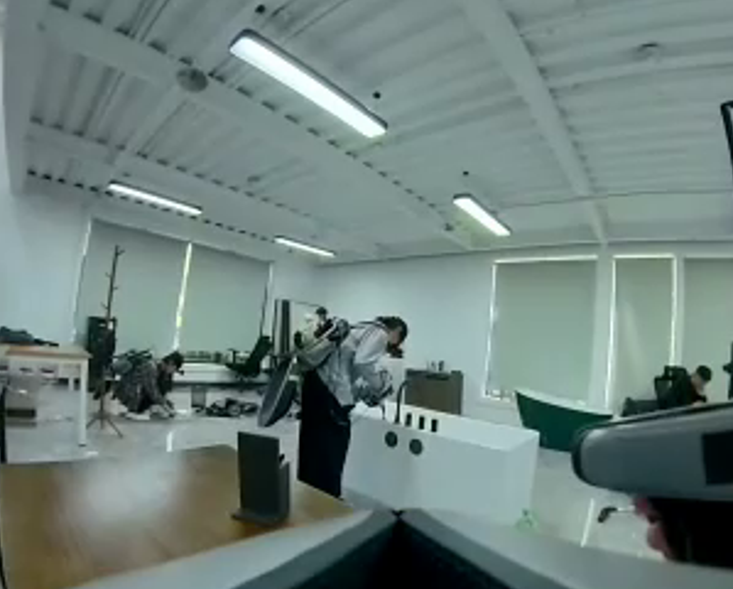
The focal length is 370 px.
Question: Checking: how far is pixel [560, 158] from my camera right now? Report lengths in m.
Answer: 2.631 meters, roughly.

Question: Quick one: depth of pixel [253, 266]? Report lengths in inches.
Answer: 200.1 inches or so.

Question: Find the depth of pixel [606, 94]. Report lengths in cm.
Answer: That's 206.5 centimeters.

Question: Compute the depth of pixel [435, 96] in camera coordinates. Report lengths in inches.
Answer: Approximately 97.8 inches.

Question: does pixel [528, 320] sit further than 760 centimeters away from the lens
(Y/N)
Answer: N

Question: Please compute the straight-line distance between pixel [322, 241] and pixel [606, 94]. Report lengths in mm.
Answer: Roughly 3703 millimeters in a straight line.

